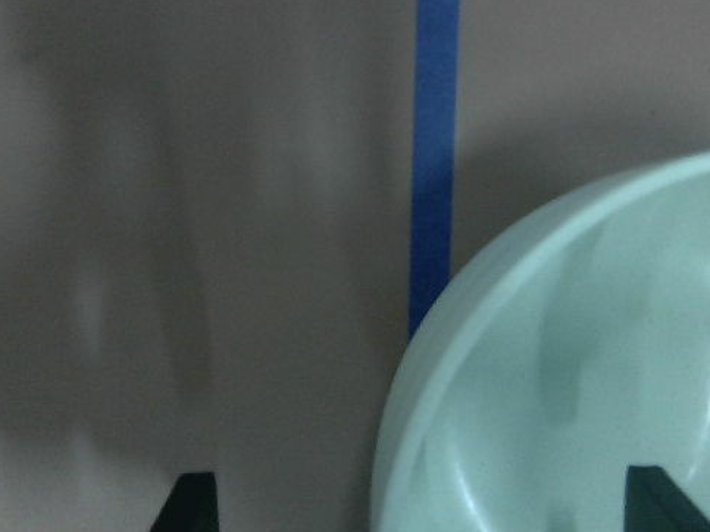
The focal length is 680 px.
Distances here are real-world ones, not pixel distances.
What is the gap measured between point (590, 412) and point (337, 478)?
63 millimetres

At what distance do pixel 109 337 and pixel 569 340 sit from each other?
0.343ft

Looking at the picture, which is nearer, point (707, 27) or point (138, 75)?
point (138, 75)

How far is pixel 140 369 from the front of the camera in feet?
0.500

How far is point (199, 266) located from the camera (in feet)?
0.493

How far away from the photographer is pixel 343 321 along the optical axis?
0.523 ft

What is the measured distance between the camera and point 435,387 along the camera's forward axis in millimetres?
132

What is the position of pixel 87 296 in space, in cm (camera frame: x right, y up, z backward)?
(-5.7, -0.6, -14.7)

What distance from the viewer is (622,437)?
16.8 cm

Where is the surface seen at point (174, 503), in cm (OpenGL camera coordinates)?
(-3.5, -4.6, -13.3)

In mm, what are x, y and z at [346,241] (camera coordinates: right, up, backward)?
(-2, 6, -157)

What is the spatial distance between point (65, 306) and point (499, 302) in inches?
3.58

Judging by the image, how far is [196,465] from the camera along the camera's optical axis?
0.524 feet

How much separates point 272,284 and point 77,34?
0.065 meters

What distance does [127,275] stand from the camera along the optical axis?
0.148 meters

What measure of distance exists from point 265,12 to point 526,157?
0.070 meters

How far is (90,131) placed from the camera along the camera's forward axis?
14.0 centimetres

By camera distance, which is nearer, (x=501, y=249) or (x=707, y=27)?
(x=501, y=249)

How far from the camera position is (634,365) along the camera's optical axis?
0.166 metres

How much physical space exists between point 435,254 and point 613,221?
40 mm
